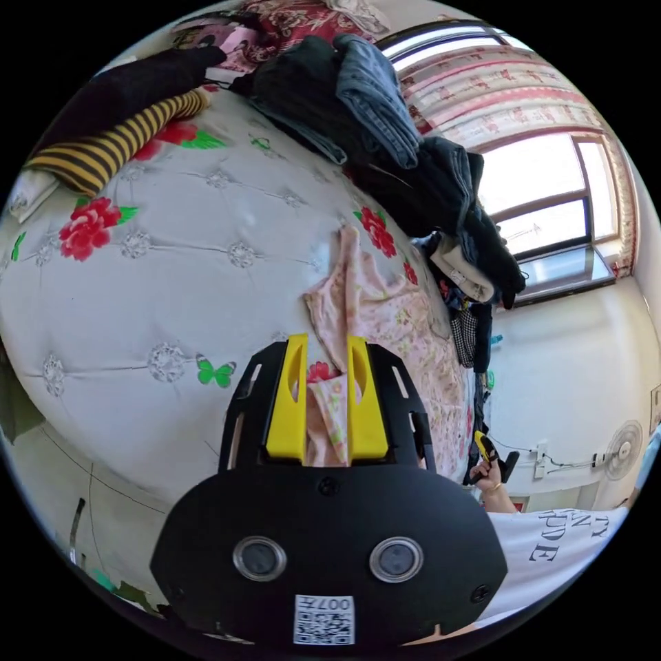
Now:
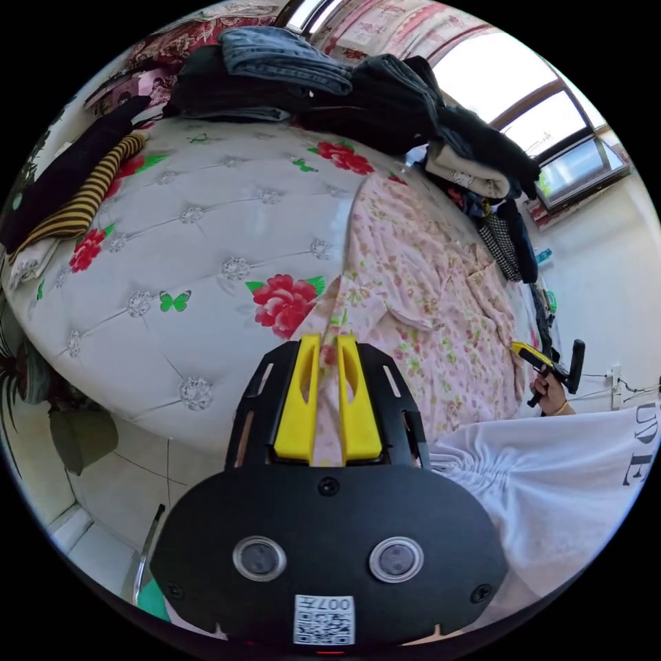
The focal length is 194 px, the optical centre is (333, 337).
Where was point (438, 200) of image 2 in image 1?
[430, 289]
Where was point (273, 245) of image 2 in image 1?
[317, 328]
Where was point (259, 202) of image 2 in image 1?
[310, 268]
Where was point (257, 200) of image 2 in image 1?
[308, 264]
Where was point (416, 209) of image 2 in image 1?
[416, 301]
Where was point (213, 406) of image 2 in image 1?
hidden
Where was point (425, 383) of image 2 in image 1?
hidden
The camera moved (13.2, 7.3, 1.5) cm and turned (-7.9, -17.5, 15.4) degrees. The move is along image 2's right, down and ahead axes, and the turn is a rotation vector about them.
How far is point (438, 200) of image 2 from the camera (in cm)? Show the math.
In image 1: (430, 289)
Lens distortion: too large to triangulate
Depth ≈ 49.2 cm
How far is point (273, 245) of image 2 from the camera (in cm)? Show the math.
In image 1: (317, 328)
Lens distortion: too large to triangulate
Depth ≈ 24.1 cm
